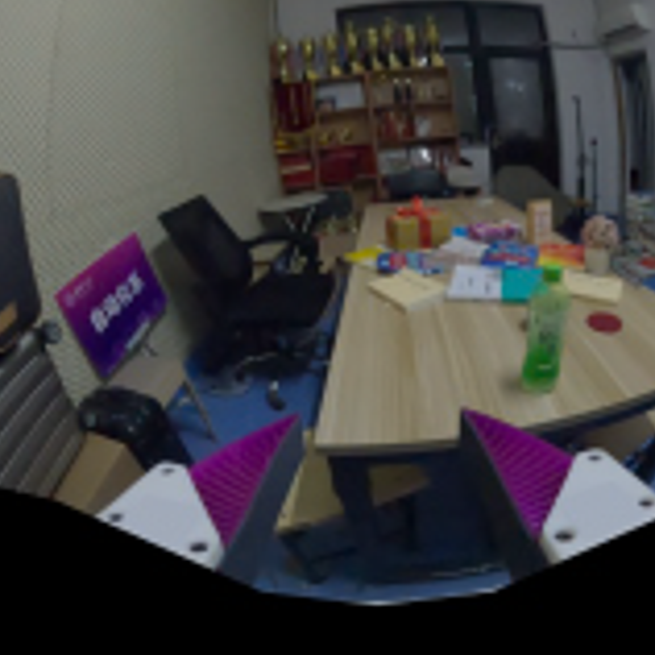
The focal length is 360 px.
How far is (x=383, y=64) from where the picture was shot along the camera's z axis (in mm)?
2610

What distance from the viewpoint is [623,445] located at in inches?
29.65

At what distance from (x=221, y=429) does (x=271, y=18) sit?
136.88 inches

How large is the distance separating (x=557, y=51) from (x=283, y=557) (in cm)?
438.9

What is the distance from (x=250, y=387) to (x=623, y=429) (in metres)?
1.644

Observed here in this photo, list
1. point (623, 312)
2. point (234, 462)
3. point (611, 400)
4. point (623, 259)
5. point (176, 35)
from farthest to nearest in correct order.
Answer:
1. point (623, 259)
2. point (176, 35)
3. point (623, 312)
4. point (611, 400)
5. point (234, 462)

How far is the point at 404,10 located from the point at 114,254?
3269 mm

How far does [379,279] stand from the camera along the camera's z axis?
989mm

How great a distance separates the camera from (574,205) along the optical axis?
2.409 m

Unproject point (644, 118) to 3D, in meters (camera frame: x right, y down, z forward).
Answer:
(3.004, -1.918, 1.971)

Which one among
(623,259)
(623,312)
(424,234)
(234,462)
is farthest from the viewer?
(623,259)

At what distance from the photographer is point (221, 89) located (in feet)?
6.539

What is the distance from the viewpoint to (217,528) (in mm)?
81

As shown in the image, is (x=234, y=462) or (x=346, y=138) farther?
(x=346, y=138)

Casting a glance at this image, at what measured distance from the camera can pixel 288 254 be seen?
2307 millimetres

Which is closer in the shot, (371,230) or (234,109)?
(371,230)

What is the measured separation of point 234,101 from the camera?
2.191 meters

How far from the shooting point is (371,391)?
2.017ft

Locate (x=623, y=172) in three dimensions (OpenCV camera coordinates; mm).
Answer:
(3160, -1581, 2634)

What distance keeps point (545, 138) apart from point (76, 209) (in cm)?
386.3

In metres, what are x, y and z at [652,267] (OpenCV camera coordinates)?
(2.004, -0.294, 1.543)

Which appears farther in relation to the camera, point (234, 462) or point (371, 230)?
point (371, 230)

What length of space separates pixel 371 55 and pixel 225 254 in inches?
93.42
